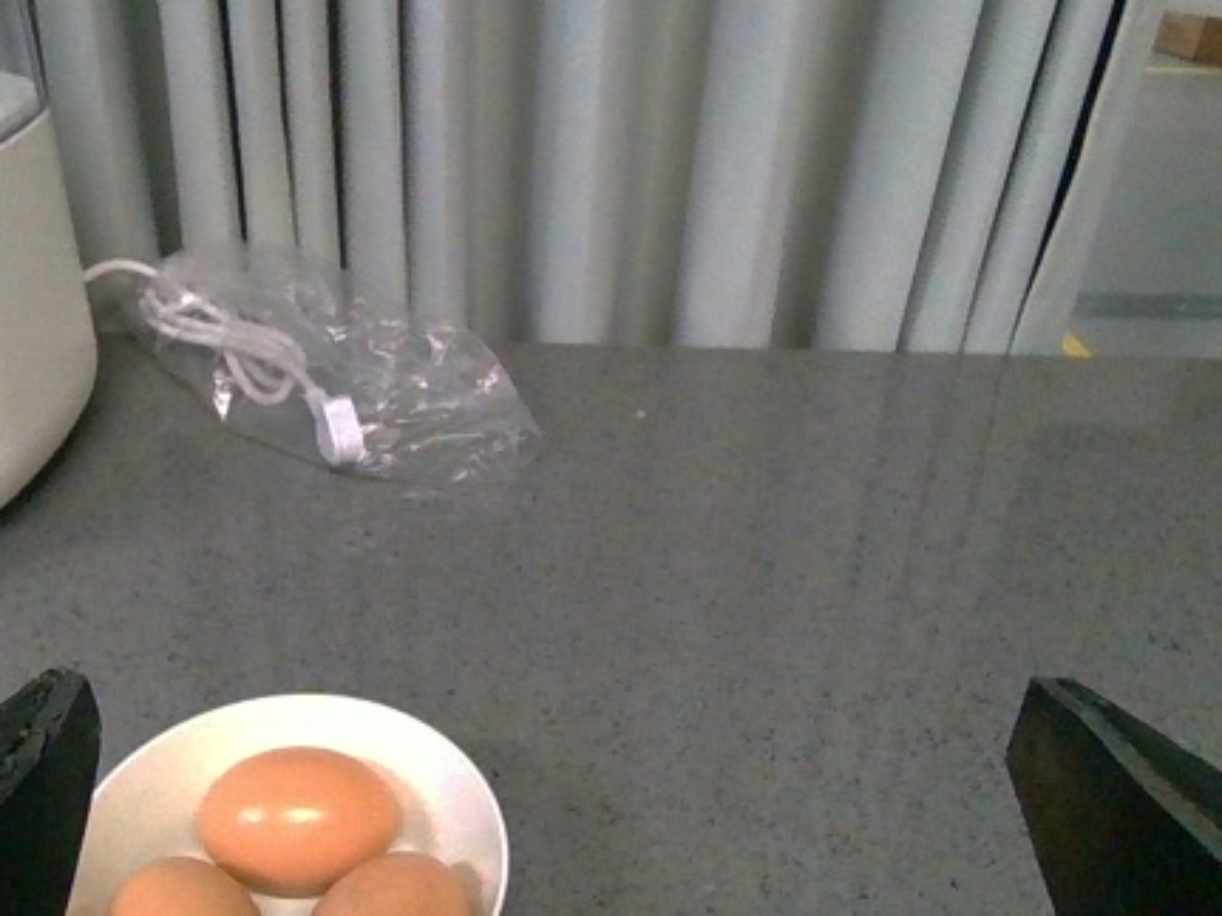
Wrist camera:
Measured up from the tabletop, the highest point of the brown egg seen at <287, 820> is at 43 millimetres.
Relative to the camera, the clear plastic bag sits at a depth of 589 millimetres.
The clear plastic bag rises 55 millimetres from the tabletop.
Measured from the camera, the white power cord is 592 millimetres away.
